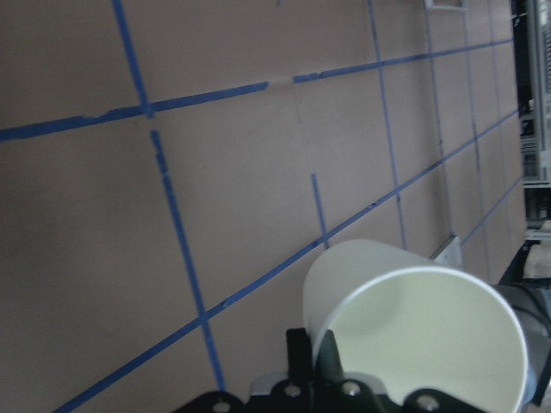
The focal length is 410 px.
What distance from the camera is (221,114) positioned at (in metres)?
0.496

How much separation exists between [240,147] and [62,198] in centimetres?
22.1

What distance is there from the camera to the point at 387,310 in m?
0.212

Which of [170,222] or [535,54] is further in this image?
[535,54]

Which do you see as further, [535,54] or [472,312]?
[535,54]

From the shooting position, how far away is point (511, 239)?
4.663 ft

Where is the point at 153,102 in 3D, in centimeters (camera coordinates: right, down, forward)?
(-12.8, -10.9, 43.0)

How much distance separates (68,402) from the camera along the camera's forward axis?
36.9cm

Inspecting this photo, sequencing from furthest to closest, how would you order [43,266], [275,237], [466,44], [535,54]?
[535,54] > [466,44] > [275,237] > [43,266]

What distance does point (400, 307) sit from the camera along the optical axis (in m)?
0.207

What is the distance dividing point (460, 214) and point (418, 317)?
0.963 meters

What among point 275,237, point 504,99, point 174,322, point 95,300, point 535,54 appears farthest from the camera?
point 535,54

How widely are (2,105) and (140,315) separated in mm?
228

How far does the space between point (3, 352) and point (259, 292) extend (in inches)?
11.39

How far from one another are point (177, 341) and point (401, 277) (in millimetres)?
318

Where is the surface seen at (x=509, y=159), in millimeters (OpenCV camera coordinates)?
(798, -159, 1396)

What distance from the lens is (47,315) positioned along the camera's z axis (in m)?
0.356

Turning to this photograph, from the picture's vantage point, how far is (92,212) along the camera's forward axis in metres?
0.385

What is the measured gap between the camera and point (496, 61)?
1279 mm

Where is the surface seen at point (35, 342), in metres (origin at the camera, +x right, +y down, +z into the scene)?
(-0.204, 0.116, 0.350)

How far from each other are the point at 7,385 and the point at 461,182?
104.2 centimetres

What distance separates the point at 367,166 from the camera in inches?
29.11

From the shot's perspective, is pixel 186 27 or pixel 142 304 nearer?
pixel 142 304
